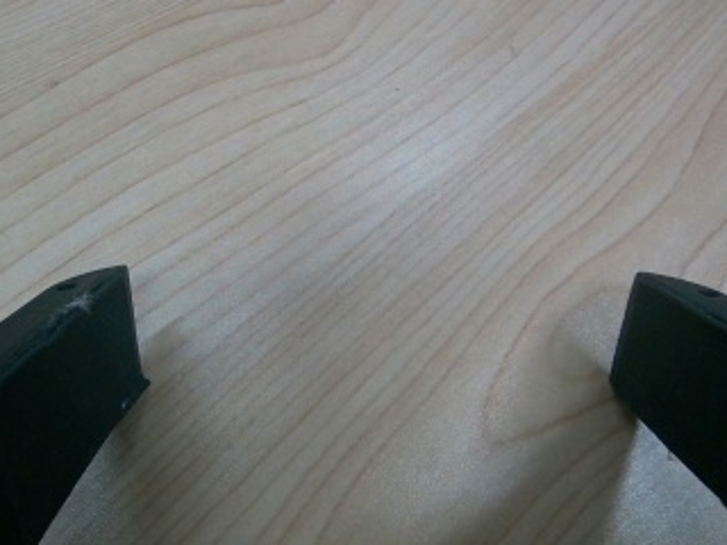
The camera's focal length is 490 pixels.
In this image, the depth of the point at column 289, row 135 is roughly 12 centimetres.
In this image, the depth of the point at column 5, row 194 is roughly 11 centimetres.
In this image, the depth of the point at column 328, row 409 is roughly 10 centimetres.
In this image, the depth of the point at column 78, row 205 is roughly 11 centimetres.
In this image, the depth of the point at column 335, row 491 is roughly 9 centimetres.
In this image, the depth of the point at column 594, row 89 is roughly 13 centimetres.
